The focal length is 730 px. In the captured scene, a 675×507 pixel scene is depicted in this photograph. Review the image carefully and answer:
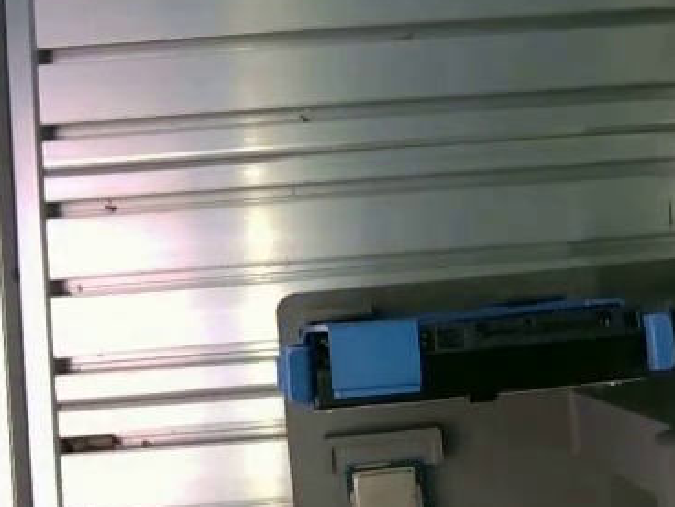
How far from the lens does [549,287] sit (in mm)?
360

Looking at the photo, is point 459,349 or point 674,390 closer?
point 459,349

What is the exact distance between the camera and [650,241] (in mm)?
366

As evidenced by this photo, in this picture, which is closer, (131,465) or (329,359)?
(329,359)

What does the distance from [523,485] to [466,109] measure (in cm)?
19.3

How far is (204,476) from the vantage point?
367 millimetres

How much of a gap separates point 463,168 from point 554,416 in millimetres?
133

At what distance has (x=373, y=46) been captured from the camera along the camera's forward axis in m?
0.379

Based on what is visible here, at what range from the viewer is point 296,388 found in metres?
0.205

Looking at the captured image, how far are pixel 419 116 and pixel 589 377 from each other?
20.0 cm

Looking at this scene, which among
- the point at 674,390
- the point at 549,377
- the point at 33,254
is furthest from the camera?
the point at 33,254

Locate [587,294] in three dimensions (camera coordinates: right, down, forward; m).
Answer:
(0.125, 0.021, 0.355)

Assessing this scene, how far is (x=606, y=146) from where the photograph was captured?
0.370m

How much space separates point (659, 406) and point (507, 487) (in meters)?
0.087

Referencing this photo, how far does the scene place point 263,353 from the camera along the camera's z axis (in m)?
0.370

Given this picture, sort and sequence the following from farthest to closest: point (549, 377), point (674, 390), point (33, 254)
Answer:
point (33, 254) > point (674, 390) > point (549, 377)

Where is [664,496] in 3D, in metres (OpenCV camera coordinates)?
(0.105, 0.078, 0.224)

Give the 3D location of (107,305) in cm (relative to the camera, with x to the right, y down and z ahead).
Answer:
(-11.6, 2.7, 37.6)

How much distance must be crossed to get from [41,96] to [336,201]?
16.1 centimetres

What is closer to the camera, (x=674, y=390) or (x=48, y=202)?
(x=674, y=390)

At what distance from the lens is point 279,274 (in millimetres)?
374

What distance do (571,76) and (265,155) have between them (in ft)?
0.538

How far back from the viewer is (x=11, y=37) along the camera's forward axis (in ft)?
1.267
